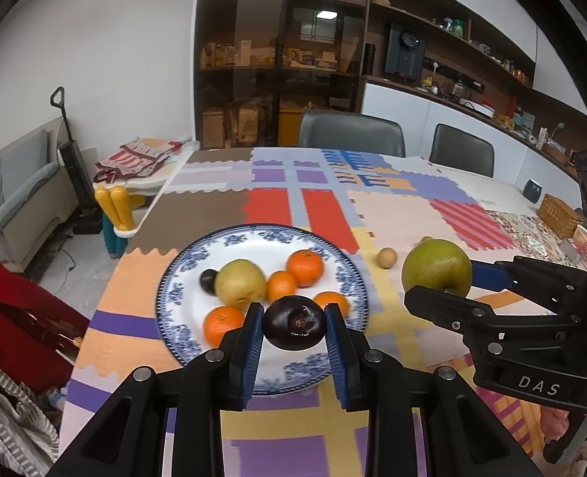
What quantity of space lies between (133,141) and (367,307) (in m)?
1.609

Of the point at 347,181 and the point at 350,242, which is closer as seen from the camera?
the point at 350,242

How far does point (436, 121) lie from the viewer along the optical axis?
3.597ft

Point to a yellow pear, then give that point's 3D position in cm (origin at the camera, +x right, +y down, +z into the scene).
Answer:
(239, 283), at (-4.6, 3.8, 20.7)

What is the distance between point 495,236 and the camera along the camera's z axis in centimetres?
39.5

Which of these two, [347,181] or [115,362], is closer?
[115,362]

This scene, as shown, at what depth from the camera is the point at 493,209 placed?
0.509 meters

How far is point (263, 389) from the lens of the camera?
0.161 meters

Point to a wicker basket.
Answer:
[559,216]

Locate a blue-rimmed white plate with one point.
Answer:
(257,238)

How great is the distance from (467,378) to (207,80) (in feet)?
4.703

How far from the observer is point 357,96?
108.1 cm

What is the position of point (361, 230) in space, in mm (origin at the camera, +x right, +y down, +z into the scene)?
(102, -12, 359)

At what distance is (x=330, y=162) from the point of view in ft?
1.909

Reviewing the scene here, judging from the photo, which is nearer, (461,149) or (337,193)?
(337,193)

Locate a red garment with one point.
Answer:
[29,290]

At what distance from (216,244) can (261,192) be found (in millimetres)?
168

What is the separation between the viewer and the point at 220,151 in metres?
0.605

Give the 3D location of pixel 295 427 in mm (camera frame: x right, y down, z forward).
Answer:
(2, 145, 148)

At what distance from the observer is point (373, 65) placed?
122.6 cm

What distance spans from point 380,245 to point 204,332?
0.847ft

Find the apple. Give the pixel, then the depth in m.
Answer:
(437, 270), 0.127 m

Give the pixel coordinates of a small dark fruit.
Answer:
[207, 280]
